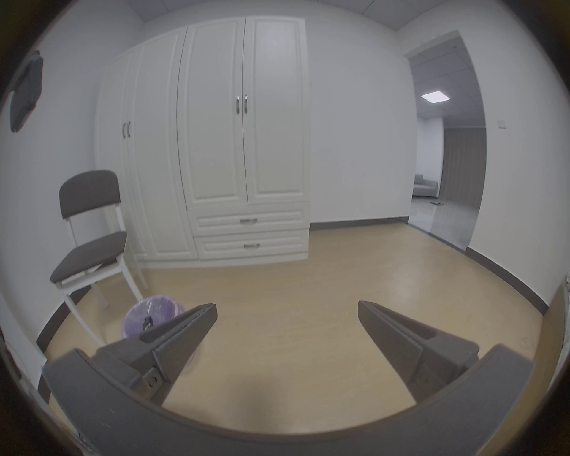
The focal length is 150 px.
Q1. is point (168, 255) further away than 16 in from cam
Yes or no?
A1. Yes.

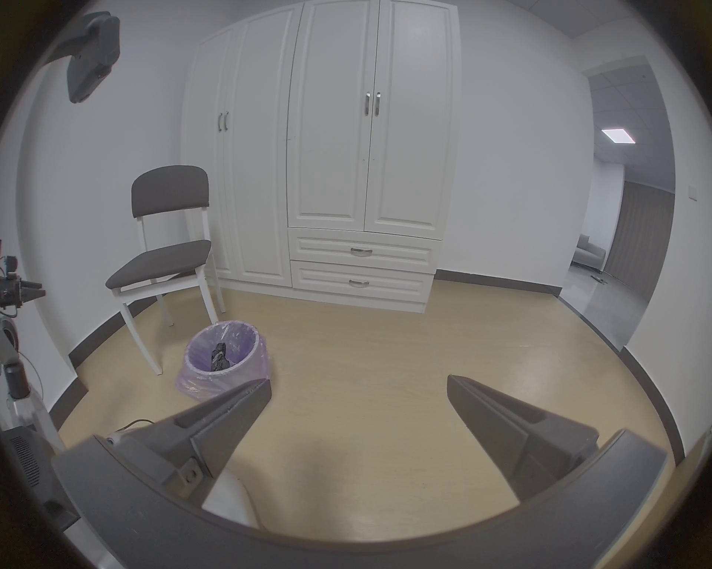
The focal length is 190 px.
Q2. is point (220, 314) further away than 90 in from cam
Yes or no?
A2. No.

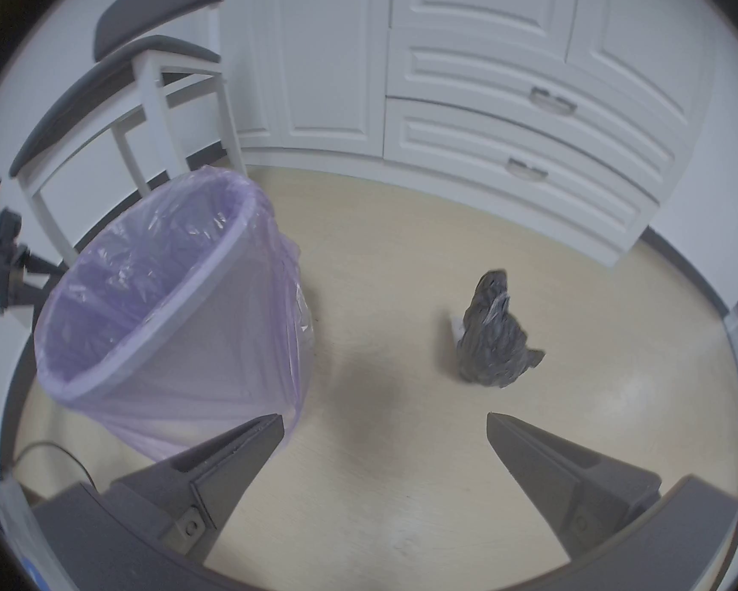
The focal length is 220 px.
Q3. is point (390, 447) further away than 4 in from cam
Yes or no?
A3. Yes.

